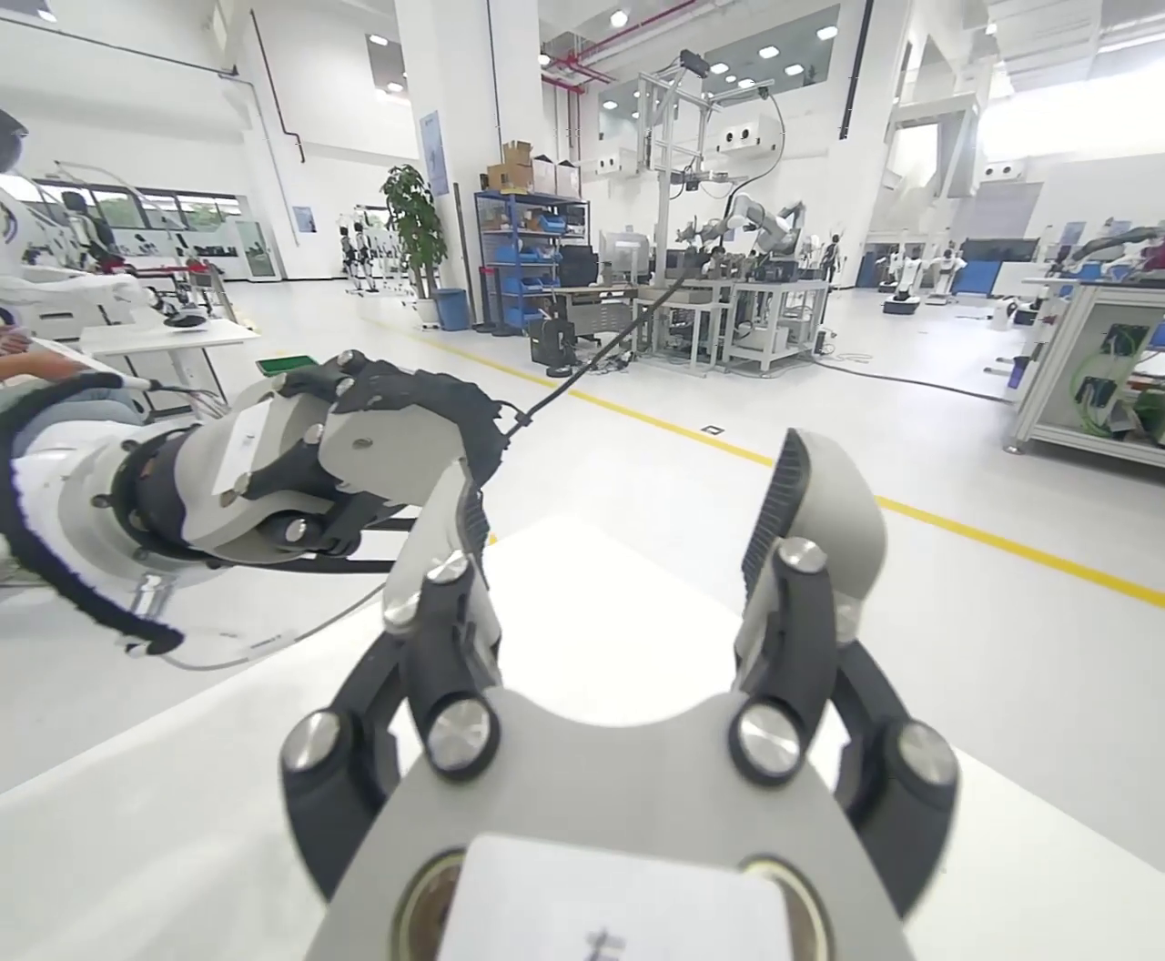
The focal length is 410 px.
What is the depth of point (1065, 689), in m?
1.089
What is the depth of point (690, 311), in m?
4.199
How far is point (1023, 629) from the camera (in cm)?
126.5
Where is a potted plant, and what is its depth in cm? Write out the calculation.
Location: (414, 218)
Endpoints: (401, 250), (443, 237)
Size in pixels = √((443 - 401)² + (250 - 237)²) = 44 px
Real size ≈ 50.3 cm
Distance = focal length · real size / size in pixels = 410 · 50.3 / 44 = 468.7 cm
